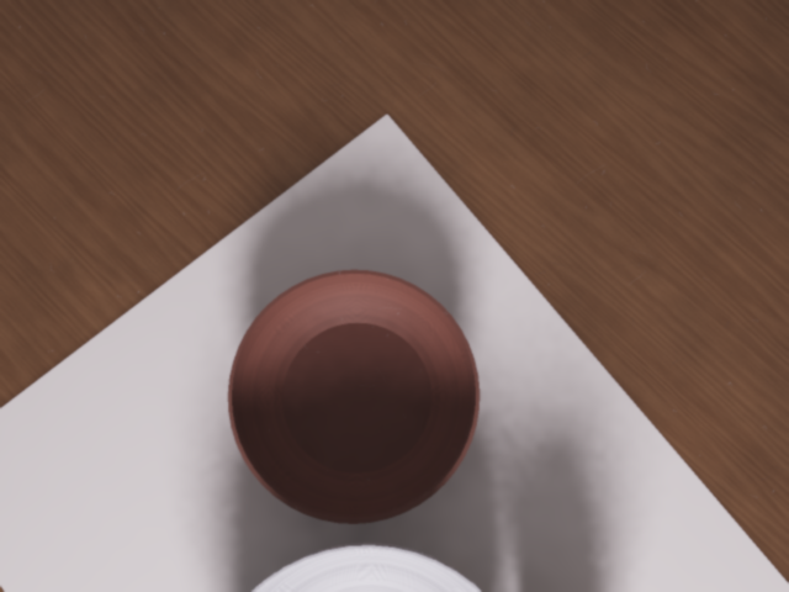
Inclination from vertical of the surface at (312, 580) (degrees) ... 43 deg
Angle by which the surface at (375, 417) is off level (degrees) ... 0 deg
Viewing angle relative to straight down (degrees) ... 10 deg
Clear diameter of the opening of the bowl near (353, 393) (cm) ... 11.5cm
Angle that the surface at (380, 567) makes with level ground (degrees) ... 45 deg
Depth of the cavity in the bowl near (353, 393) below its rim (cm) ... 3.3cm
